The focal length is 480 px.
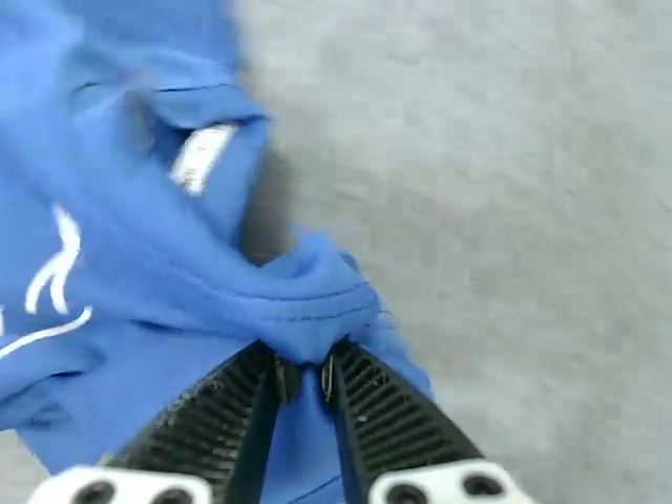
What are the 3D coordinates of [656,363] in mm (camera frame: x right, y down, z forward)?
(141, 49, 203)

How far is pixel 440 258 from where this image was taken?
0.667 feet

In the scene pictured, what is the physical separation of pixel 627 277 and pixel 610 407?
0.06 metres

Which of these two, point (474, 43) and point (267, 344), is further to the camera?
point (474, 43)

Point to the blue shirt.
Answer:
(138, 263)

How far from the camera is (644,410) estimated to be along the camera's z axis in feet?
0.67

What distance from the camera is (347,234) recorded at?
203 mm

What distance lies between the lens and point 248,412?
9.4 cm

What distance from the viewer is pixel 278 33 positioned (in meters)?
0.20

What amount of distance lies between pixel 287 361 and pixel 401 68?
0.14 m

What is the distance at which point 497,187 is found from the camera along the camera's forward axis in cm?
20.3

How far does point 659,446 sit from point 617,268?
3.10 inches

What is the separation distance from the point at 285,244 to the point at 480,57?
0.11 m

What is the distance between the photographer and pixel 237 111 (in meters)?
0.16

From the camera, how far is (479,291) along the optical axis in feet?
0.67

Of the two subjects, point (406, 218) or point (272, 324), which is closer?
point (272, 324)

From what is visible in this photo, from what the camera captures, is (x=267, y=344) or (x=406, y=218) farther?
(x=406, y=218)

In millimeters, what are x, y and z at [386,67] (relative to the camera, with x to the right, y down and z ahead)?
(26, -76, 202)
